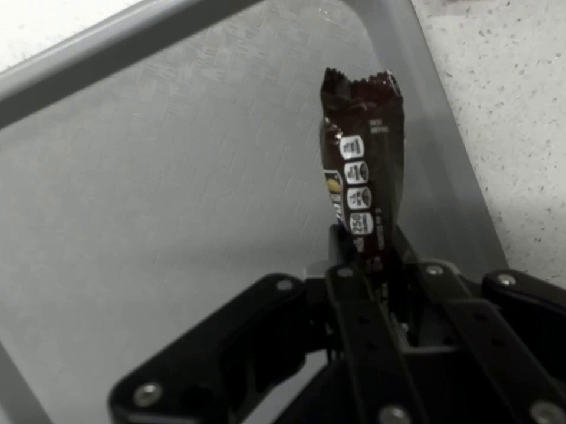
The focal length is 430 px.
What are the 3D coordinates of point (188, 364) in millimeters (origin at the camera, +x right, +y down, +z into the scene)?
(-20, 32, 92)

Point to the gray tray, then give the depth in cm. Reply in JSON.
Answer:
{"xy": [113, 194], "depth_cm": 23.9}

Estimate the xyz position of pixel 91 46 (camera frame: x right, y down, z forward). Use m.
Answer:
(-0.092, -0.080, 0.208)

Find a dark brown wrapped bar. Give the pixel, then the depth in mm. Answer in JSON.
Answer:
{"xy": [364, 158], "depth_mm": 134}

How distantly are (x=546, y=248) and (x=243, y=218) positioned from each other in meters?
0.173

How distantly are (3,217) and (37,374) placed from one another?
0.325 ft

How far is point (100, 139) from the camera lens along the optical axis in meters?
0.233

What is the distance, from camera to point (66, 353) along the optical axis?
10.28 inches

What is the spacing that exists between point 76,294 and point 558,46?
29.6 cm

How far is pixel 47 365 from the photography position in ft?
0.864

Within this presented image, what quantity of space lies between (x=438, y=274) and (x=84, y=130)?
0.196 meters

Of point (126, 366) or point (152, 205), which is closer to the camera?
point (152, 205)

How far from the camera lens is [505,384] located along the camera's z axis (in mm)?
76

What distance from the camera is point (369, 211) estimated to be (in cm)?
13.9

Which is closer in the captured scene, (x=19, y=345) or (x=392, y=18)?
(x=392, y=18)

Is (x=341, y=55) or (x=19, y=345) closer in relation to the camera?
(x=341, y=55)

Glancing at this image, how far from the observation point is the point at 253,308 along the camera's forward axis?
11.1cm

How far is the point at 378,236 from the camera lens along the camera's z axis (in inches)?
5.56

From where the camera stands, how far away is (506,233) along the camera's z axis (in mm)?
242
